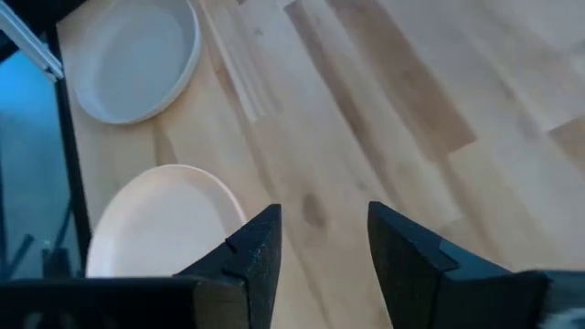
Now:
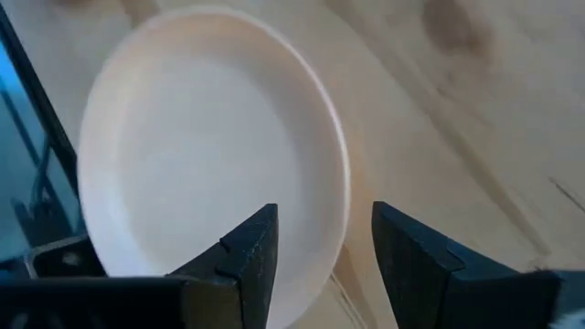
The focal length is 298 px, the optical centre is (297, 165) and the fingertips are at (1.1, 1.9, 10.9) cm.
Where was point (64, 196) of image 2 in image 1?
[72, 252]
